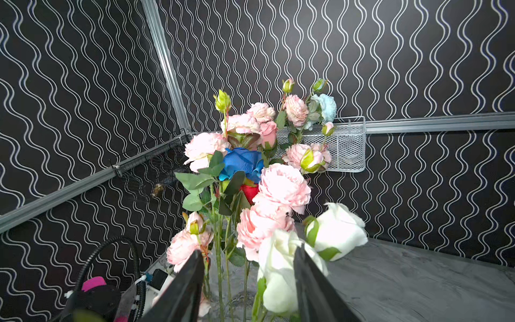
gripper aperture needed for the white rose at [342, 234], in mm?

My estimate is 47 mm.

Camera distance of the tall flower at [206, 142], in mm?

262 mm, roughly.

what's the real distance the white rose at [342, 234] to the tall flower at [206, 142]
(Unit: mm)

It comes to 196 mm.

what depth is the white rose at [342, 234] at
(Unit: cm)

That's 17.2 cm.

